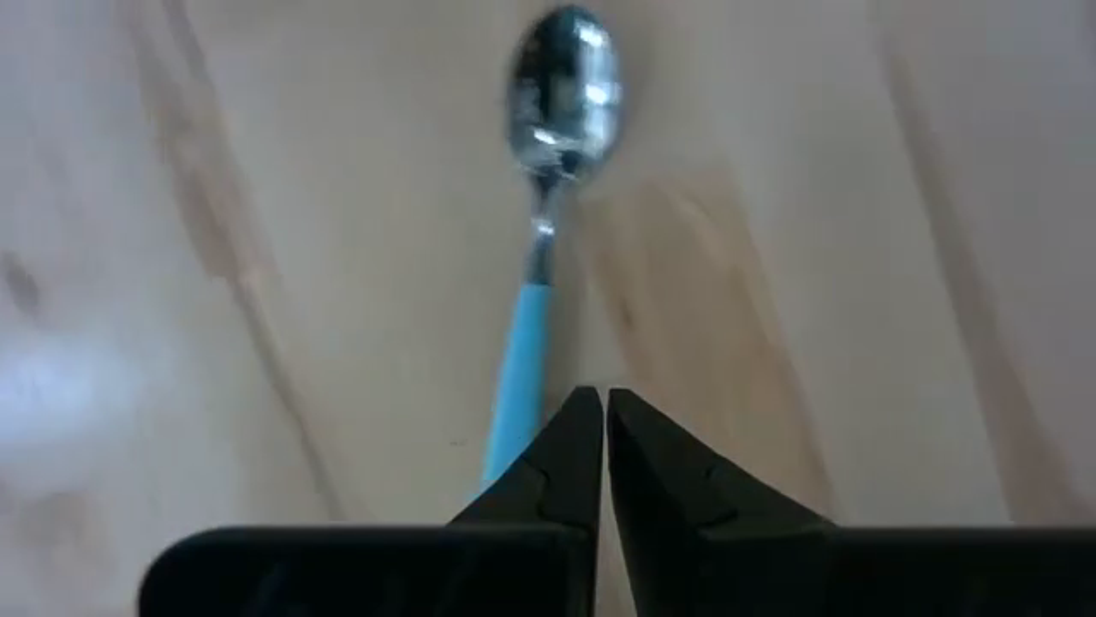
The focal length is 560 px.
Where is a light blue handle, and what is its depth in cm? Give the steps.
Location: (516, 422)
Edge pixels: (497, 384), (539, 391)
Span in the image = sqrt((539 - 497)^2 + (391 - 384)^2) = 43 px
Actual span ≈ 1.2 cm
Depth = focal length * actual span / span in the image = 560 * 1.2 / 43 = 15.6 cm
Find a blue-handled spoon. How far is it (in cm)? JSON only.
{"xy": [565, 91], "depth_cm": 14.5}
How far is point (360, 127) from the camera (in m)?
0.158
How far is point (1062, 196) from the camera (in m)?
0.140
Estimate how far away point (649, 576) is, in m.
0.076
